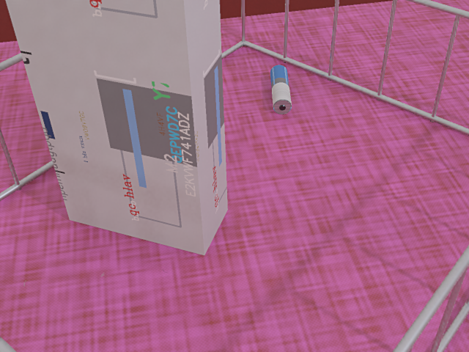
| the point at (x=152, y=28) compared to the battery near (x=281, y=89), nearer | the point at (x=152, y=28) |
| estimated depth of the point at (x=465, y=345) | 318 millimeters |
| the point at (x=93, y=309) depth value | 339 millimeters |
